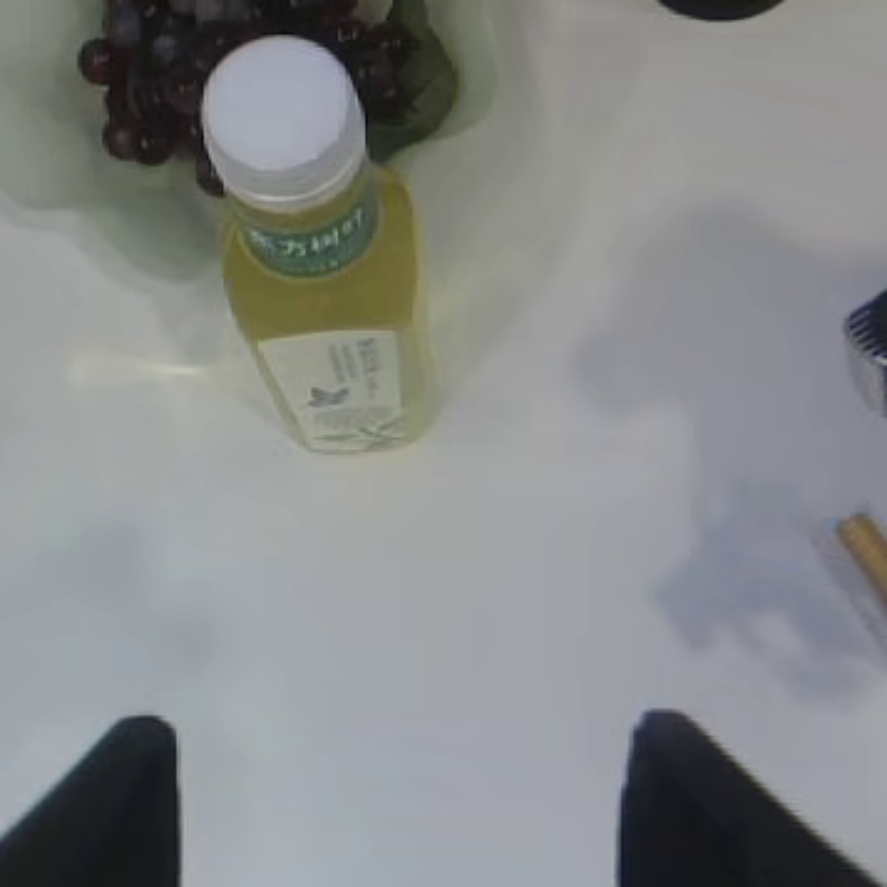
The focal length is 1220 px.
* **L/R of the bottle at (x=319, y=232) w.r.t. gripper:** Left.
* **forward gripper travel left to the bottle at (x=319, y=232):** 23.1 cm.
